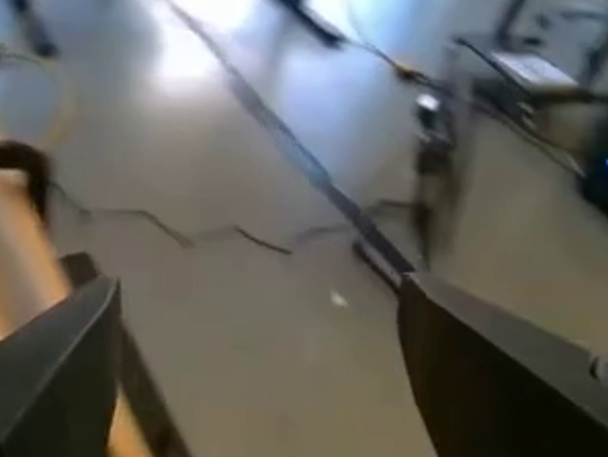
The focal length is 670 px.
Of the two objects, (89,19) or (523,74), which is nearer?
(89,19)

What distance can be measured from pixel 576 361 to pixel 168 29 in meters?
2.870

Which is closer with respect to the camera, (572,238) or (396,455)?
(396,455)

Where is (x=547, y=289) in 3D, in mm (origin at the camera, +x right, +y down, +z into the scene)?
(740, 185, 2194)

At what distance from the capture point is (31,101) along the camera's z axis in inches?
80.78

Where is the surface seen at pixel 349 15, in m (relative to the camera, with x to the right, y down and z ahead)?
(0.225, -1.113, 3.456)

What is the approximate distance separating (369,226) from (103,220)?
826 mm

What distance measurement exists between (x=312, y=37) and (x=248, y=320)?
1.843 m

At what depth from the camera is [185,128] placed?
2223 millimetres

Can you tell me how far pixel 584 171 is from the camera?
9.142 feet

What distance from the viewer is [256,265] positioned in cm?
183.5

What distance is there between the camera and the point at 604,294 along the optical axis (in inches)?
89.59

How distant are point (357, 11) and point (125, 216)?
2208mm

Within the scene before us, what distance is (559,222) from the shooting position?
8.309 feet

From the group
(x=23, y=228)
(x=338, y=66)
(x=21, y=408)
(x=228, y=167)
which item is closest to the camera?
(x=21, y=408)

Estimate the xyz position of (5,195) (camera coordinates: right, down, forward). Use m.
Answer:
(-0.245, -0.026, 0.514)

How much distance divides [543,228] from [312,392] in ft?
4.160

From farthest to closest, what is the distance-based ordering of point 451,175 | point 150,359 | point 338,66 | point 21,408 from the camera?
1. point 338,66
2. point 451,175
3. point 150,359
4. point 21,408

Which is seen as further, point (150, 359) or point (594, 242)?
point (594, 242)

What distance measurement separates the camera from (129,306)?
1578 mm

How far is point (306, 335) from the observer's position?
170.8cm

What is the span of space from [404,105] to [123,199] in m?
1.450

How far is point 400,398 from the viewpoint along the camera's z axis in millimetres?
1659
